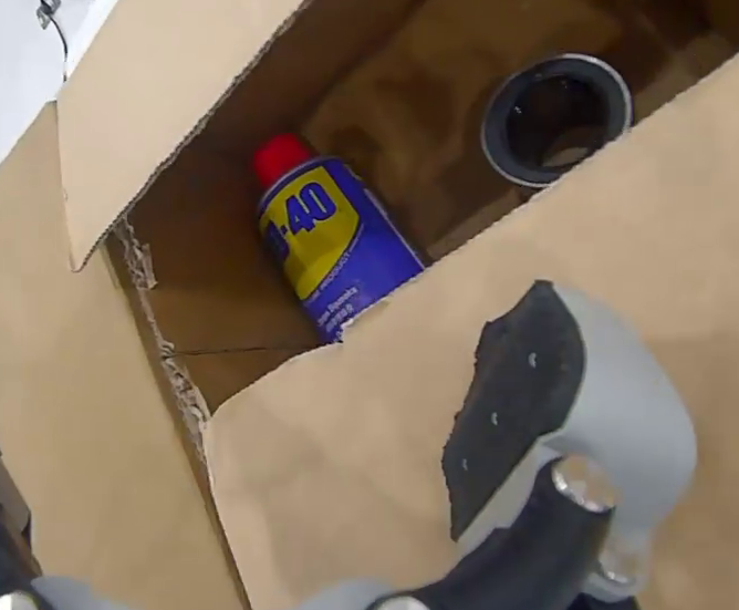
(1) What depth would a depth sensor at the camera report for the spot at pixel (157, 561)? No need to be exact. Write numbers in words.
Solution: Eighteen centimetres.
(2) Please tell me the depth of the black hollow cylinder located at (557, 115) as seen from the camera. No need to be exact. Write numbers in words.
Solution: Twenty-five centimetres.
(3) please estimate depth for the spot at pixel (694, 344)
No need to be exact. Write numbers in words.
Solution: Eleven centimetres.
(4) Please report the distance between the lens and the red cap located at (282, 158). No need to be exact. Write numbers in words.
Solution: Twenty-nine centimetres.
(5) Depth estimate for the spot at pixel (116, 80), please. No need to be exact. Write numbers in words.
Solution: Twenty centimetres.
